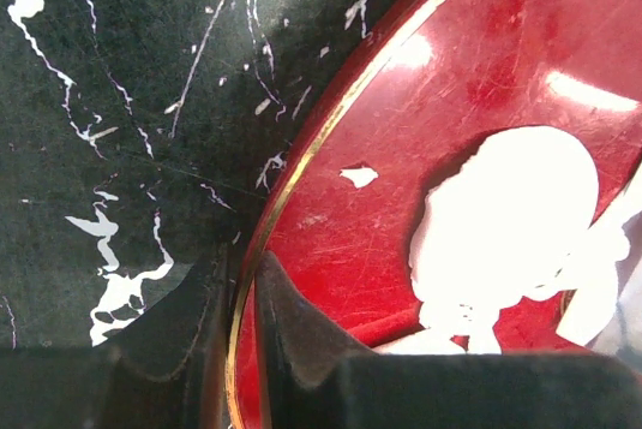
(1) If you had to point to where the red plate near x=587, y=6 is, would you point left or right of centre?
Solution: Right
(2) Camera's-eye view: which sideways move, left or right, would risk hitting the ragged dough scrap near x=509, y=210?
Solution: Right
